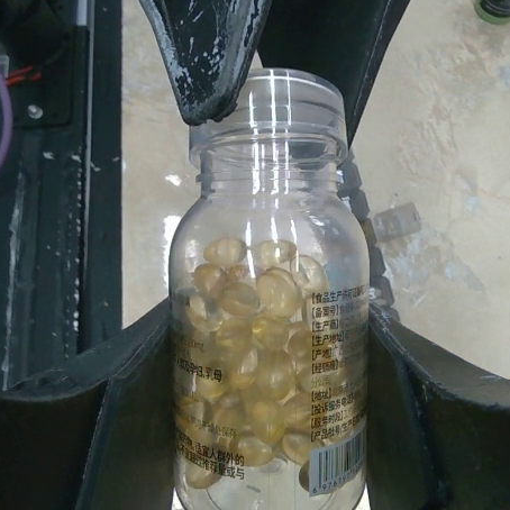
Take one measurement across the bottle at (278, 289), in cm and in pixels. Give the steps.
Physical size ≈ 4.7 cm
Opposite edges: (170, 289), (367, 289)
Size in the image = 367 - 170 = 197 px
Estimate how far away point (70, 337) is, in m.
0.401
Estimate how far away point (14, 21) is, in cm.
40.4
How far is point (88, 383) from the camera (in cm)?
7.2
